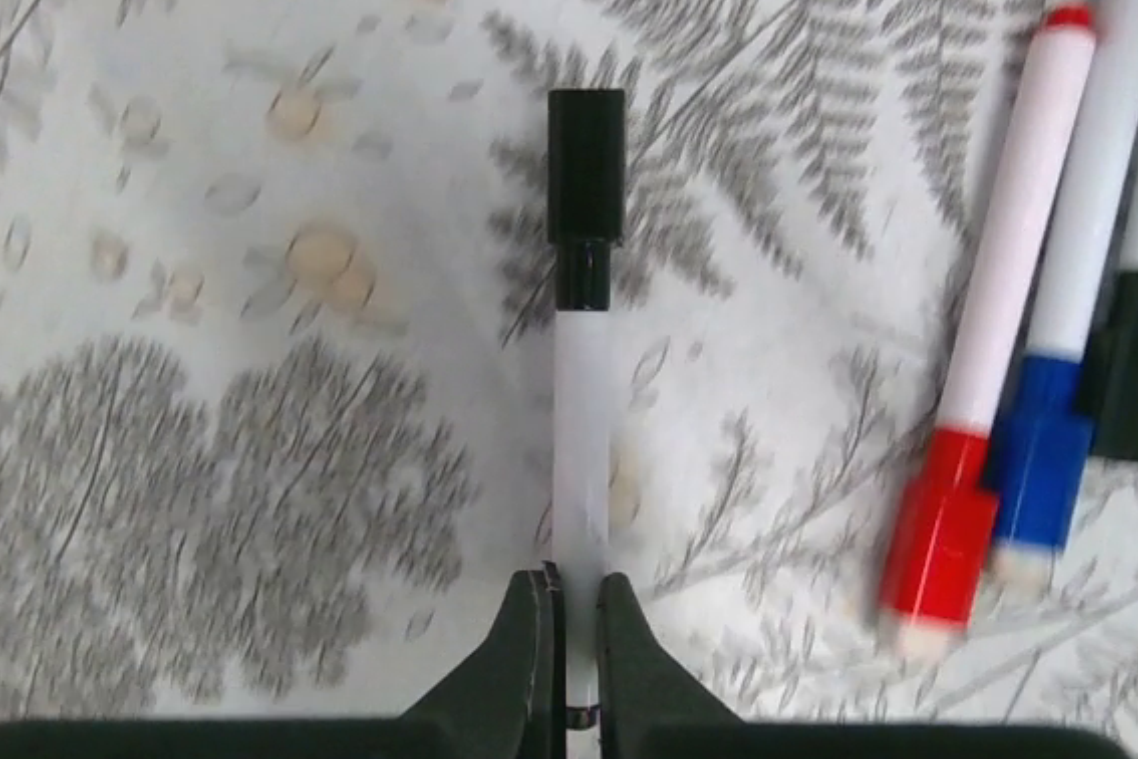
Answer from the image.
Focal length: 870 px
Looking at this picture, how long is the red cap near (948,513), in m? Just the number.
0.03
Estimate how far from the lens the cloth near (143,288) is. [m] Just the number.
0.15
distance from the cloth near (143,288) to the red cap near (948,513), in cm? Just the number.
14
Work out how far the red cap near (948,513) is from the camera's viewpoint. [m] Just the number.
0.14
